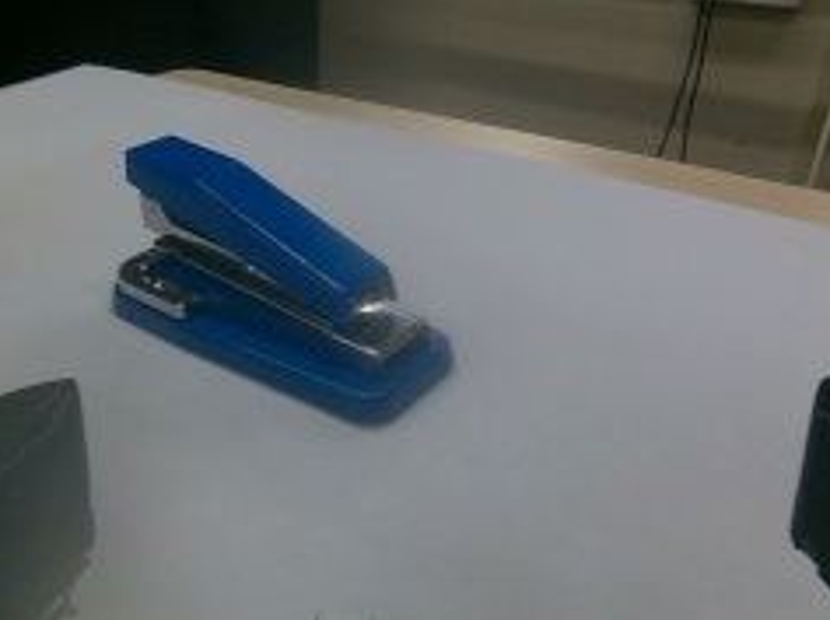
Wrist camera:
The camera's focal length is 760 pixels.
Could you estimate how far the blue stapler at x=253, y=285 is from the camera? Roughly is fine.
~0.26 meters
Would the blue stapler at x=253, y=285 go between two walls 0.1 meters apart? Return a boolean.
True
